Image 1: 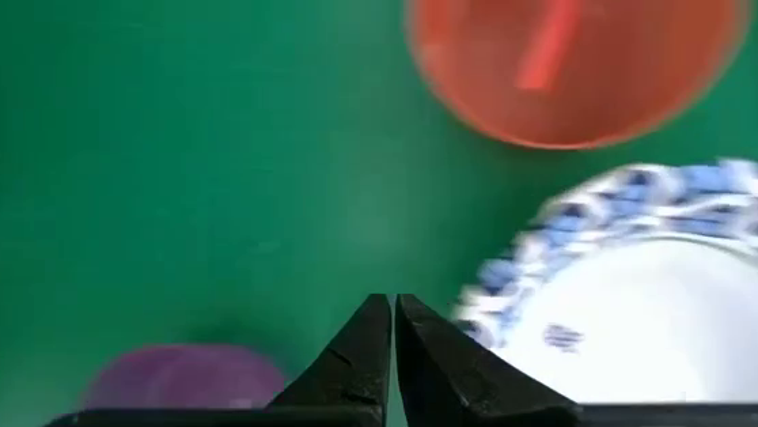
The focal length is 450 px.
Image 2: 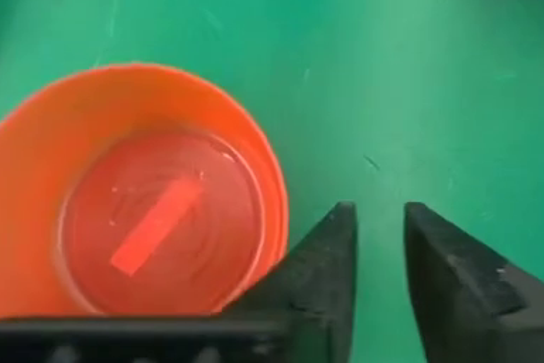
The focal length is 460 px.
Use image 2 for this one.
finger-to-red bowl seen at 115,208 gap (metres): 0.14
